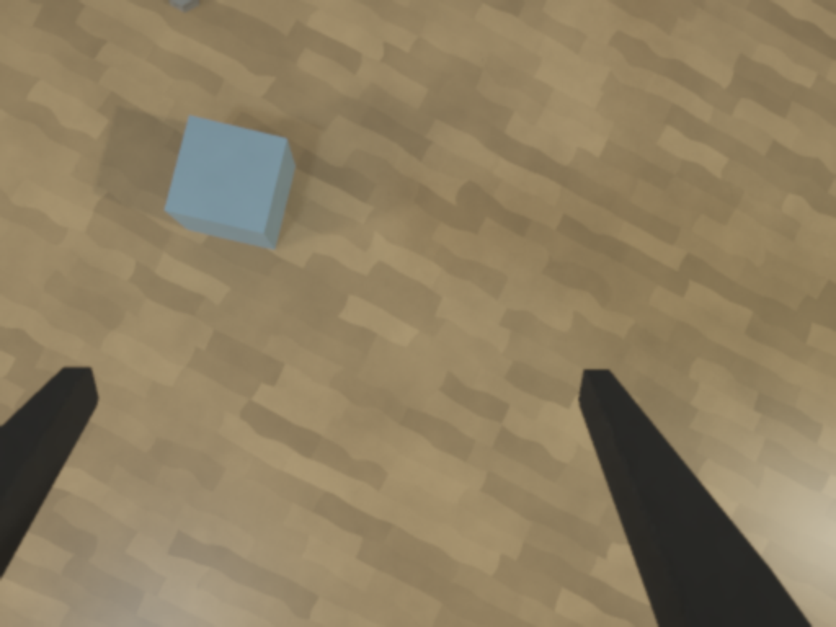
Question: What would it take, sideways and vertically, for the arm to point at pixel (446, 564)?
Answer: right by 38 mm, then down by 232 mm

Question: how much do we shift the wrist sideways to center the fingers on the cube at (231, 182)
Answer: left by 69 mm

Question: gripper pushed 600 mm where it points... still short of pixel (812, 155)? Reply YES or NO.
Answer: NO

